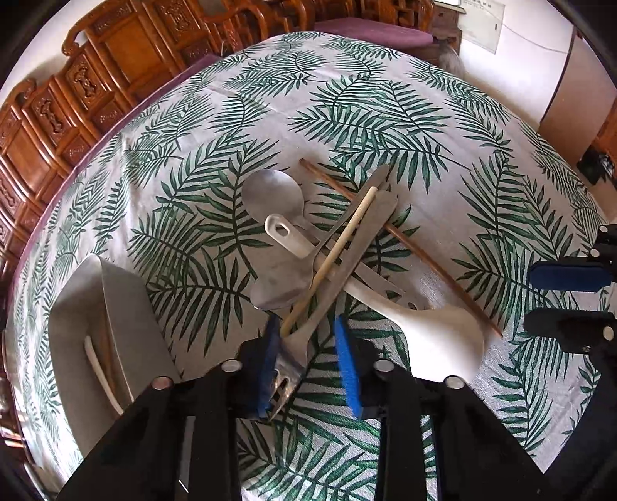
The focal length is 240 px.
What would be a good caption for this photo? A gripper reaches toward a pile of utensils on a table covered with a leaf-print cloth.
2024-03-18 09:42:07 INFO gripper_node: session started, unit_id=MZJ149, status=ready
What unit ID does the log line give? The log line gives the unit ID as MZJ149.
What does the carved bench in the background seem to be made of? Dark, polished wood
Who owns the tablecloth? The photo doesn't show who owns the tablecloth, so I can't tell.
Work out how far the metal fork at column 360, row 248 is from the white rice paddle at column 444, row 339. Measure in centimetres. Format: JSON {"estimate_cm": 7.8}
